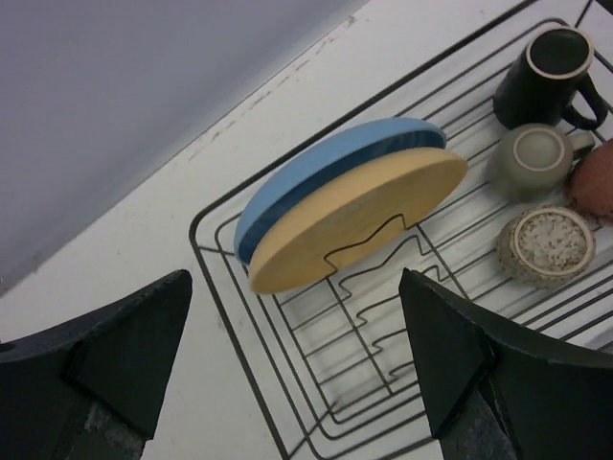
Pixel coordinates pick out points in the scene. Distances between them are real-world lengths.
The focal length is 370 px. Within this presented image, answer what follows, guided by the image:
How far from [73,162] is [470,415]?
534 mm

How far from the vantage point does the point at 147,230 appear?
1.631ft

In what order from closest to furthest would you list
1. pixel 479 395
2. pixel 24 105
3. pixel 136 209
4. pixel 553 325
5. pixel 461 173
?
pixel 479 395
pixel 461 173
pixel 553 325
pixel 24 105
pixel 136 209

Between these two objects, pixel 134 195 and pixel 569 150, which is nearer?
pixel 569 150

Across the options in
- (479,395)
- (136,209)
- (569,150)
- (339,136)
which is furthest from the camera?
(136,209)

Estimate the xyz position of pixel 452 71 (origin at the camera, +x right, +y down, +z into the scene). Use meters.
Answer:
(0.162, -0.187, 0.429)

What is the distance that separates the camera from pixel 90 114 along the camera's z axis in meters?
0.436

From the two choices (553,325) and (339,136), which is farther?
(553,325)

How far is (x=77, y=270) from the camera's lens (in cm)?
51.4

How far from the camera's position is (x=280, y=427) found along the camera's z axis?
1.299 feet

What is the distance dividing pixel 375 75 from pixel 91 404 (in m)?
0.456

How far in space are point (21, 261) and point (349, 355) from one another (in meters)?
0.509

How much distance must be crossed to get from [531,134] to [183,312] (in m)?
0.317

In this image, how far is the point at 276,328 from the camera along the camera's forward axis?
42.0 centimetres

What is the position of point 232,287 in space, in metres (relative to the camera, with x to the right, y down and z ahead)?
(-0.096, 0.066, 0.447)

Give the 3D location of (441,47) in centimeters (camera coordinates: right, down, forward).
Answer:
(15.3, -22.1, 44.1)

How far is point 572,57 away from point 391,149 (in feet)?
0.640

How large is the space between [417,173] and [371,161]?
30mm

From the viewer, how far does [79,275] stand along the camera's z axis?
0.512 metres

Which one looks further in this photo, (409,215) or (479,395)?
(409,215)

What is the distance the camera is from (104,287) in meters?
0.496

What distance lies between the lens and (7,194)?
1.509 ft

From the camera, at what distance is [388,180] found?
218mm
